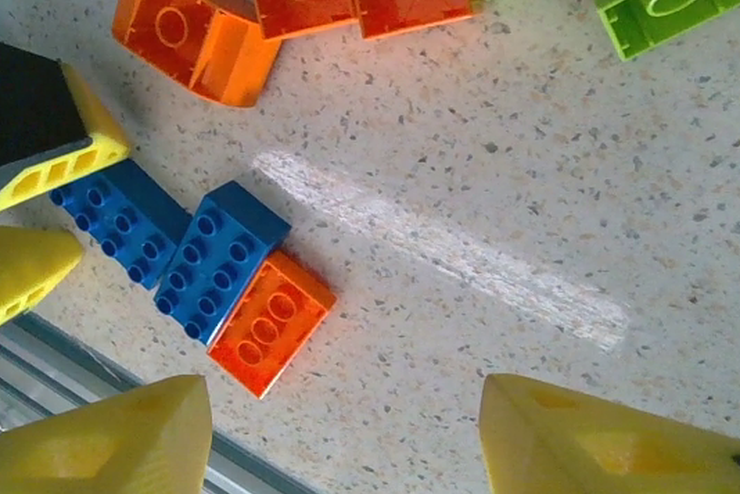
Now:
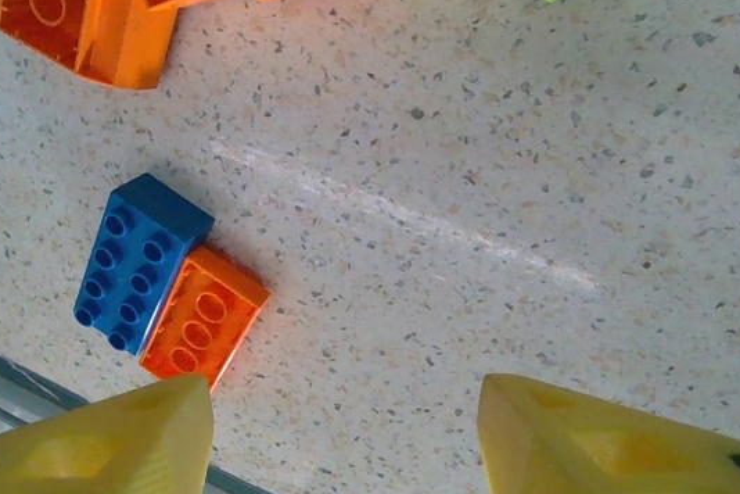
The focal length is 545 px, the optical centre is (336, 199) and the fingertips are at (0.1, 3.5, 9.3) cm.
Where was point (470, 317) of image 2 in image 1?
[522, 334]
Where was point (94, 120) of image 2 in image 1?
[190, 129]
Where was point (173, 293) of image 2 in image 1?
[248, 291]
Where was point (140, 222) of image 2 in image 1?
[228, 224]
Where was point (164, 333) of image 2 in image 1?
[234, 327]
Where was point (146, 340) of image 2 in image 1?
[217, 332]
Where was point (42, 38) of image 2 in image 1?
[163, 57]
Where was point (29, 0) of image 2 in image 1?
[156, 24]
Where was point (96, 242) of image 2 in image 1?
[185, 239]
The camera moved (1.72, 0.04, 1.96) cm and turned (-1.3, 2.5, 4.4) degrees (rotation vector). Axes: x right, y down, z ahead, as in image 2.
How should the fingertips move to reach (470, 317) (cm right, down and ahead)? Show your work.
Same point in image 1: (522, 334)
Lens distortion: small
With the camera's turn undone = (522, 334) rotated by (1.3, -2.5, -4.4) degrees = (504, 306)
Disparity in x = 504 - 470 = 34 px
Pixels from centre = 504 - 336 = 168 px
Depth = (focal length * move right - pixels from centre * move ahead) / disparity = (545 * 1.72 - 168 * 1.96) / 34 = (937.4 - 329.28) / 34 = 608.12 / 34 = 17.9 cm
Right of the camera = (x - centre x) * depth / focal length = (470 - 336) * 17.9 / 545 = 4.4 cm
Down from the camera = (y - centre y) * depth / focal length = (317 - 199) * 17.9 / 545 = 3.9 cm
From the fingertips = (right, down, depth) - fingertips = (4.4, 3.9, 17.9) - (0.1, 3.5, 9.3) = (4.3, 0.4, 8.6) cm
Would the fingertips close on that exact spot? no
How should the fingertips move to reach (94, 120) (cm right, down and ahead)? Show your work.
Same point in image 1: (190, 129)
Lens distortion: small
With the camera's turn undone = (190, 129) rotated by (1.3, -2.5, -4.4) degrees = (158, 128)
Disparity in x = 158 - 94 = 64 px
Pixels from centre = 158 - 336 = -178 px
Depth = (focal length * move right - pixels from centre * move ahead) / disparity = (545 * 1.72 - (-178) * 1.96) / 64 = (937.4 - (-348.88)) / 64 = 1286.28 / 64 = 20.1 cm
Right of the camera = (x - centre x) * depth / focal length = (94 - 336) * 20.1 / 545 = -8.9 cm
Down from the camera = (y - centre y) * depth / focal length = (120 - 199) * 20.1 / 545 = -2.9 cm
From the fingertips = (right, down, depth) - fingertips = (-8.9, -2.9, 20.1) - (0.1, 3.5, 9.3) = (-9.0, -6.4, 10.8) cm
Would the fingertips close on that exact spot? no
